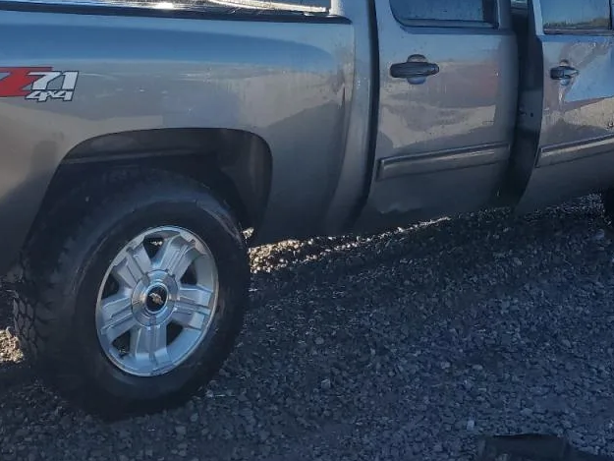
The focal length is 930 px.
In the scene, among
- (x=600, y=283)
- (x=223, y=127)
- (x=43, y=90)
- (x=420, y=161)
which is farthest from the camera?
(x=600, y=283)

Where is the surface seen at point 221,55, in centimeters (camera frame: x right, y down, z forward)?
(-31, -64, 334)

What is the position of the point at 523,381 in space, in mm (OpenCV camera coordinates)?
(869, 605, 3947)

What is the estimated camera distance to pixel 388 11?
3.90 meters

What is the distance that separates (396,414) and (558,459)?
0.64 metres

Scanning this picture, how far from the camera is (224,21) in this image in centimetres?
336

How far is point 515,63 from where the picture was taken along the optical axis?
4606mm

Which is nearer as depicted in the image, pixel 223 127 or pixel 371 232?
pixel 223 127

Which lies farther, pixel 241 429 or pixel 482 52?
pixel 482 52

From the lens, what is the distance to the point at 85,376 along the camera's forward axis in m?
3.20

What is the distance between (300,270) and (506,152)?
1243mm

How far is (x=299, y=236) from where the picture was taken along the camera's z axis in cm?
401

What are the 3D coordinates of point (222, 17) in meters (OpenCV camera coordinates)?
(-0.31, -0.78, 3.35)

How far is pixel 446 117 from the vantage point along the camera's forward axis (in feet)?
13.9

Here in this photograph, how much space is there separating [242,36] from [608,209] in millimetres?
3344

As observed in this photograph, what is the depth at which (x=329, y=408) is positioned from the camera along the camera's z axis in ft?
12.0

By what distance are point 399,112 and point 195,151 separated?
37.7 inches

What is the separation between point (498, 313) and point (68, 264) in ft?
7.77

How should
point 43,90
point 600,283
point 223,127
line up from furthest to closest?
point 600,283 > point 223,127 > point 43,90

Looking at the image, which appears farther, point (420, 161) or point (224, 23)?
point (420, 161)

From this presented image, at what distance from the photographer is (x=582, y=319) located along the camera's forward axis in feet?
15.2

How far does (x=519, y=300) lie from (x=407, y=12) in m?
1.65

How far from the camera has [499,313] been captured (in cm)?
468
